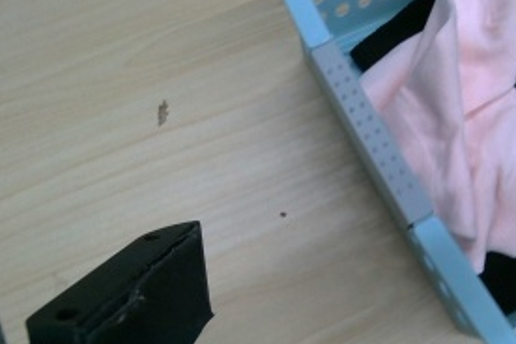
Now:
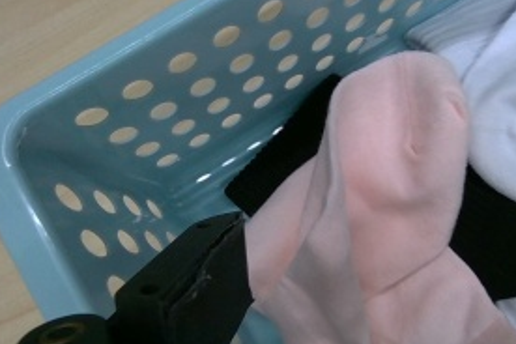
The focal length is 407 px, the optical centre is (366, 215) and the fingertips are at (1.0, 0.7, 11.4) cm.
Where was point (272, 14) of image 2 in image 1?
out of view
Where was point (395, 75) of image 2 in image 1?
out of view
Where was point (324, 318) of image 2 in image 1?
[428, 120]
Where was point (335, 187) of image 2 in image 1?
[442, 31]
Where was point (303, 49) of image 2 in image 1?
out of view
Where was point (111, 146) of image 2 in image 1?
out of view
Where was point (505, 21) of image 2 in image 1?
out of view
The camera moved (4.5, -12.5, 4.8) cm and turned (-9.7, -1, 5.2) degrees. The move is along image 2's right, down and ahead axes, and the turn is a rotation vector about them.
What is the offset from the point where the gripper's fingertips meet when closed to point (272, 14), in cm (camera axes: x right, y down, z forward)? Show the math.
Match in image 1: out of view, so can't triangulate
Depth by eye ≈ 12.3 cm
Right of the camera = (x − centre x) × depth ÷ focal length = (272 − 366) × 12.3 ÷ 407 = -2.8 cm
Down from the camera = (y − centre y) × depth ÷ focal length = (14 − 215) × 12.3 ÷ 407 = -6.1 cm
Offset = (right, down, depth) − fingertips = (-2.8, -6.1, 12.3) − (1.0, 0.7, 11.4) = (-3.8, -6.8, 0.9) cm
Between the fingers? no
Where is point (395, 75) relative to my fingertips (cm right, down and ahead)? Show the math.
Match in image 1: out of view, so can't triangulate
Depth by eye ≈ 15.6 cm
Right of the camera = (x − centre x) × depth ÷ focal length = (395 − 366) × 15.6 ÷ 407 = 1.1 cm
Down from the camera = (y − centre y) × depth ÷ focal length = (75 − 215) × 15.6 ÷ 407 = -5.4 cm
Offset = (right, down, depth) − fingertips = (1.1, -5.4, 15.6) − (1.0, 0.7, 11.4) = (0.1, -6.1, 4.2) cm
Between the fingers? no
